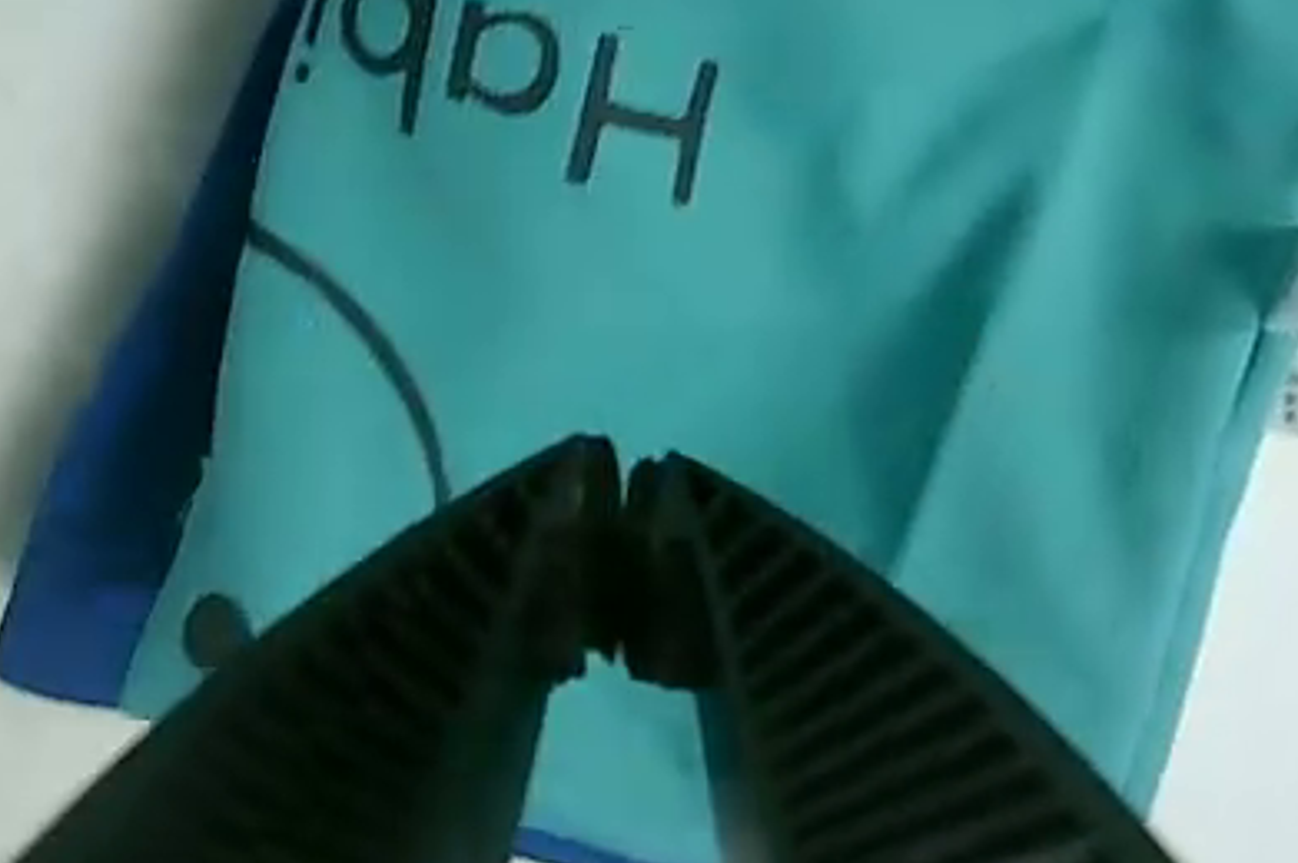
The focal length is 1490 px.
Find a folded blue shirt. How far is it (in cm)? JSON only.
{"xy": [84, 612], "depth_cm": 21.5}
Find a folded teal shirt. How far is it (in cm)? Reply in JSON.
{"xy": [947, 164], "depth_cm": 18.8}
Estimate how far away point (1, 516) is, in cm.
23.2
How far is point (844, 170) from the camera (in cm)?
18.7
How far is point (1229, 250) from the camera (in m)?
0.195
